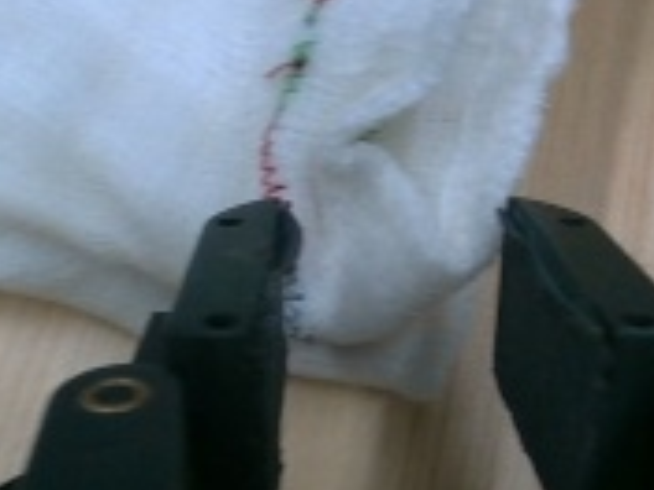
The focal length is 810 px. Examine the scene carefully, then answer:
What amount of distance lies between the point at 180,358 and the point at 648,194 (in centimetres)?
9.8

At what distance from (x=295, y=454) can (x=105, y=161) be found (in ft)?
0.177

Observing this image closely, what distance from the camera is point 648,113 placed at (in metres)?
0.147

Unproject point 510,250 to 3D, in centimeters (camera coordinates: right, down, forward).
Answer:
(2.2, 0.1, 9.5)

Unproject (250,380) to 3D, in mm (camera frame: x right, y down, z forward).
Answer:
(-7, 13, 75)

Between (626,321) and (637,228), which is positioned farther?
(637,228)

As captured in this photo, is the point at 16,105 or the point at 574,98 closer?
the point at 16,105

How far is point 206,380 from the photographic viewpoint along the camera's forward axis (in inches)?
2.96

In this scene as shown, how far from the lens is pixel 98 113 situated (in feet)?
0.353

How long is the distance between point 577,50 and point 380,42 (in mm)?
66

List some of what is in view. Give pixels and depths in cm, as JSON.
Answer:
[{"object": "cloth", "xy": [109, 83], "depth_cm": 10.9}]

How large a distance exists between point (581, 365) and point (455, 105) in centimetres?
4.1

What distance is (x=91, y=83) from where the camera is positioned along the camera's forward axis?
10.9 cm

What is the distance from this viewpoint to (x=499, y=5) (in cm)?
10.8

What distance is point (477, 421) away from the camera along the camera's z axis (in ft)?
0.414

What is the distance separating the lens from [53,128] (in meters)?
0.107

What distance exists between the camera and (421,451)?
12.5 cm

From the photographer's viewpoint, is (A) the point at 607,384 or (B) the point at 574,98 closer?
(A) the point at 607,384
